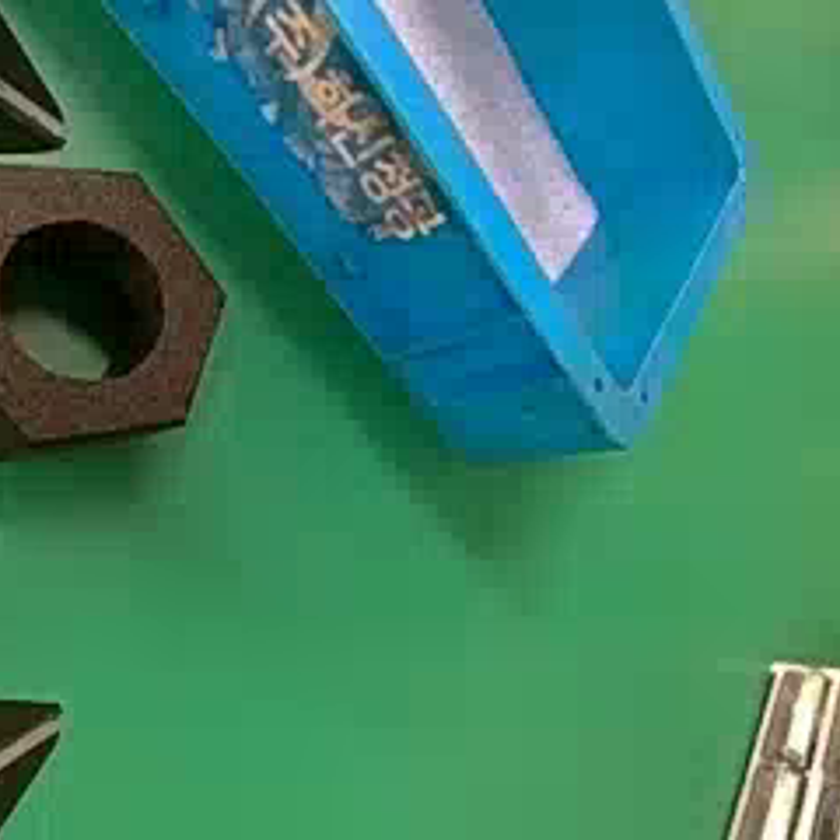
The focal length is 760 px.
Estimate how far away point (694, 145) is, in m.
0.43
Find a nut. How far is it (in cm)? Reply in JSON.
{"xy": [33, 218], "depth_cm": 22.3}
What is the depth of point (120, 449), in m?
0.28
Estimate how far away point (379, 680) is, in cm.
34.7
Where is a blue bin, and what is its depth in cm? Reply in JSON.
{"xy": [509, 134], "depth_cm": 44.2}
